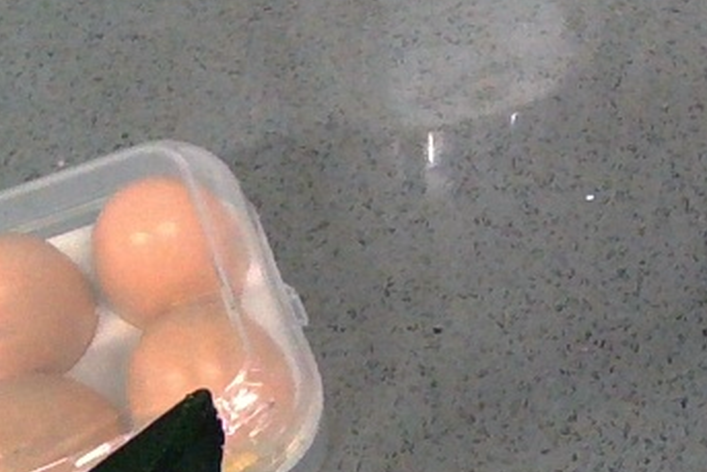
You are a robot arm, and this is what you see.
**Question:** Say whether the arm needs to shift left or right to align with the egg seen at (9,304). Tell me briefly.
**Answer:** Looks like left.

**Question:** What distance separates the egg seen at (9,304) from the camera? Answer in a sentence.
**Answer:** The depth is 8.2 inches.

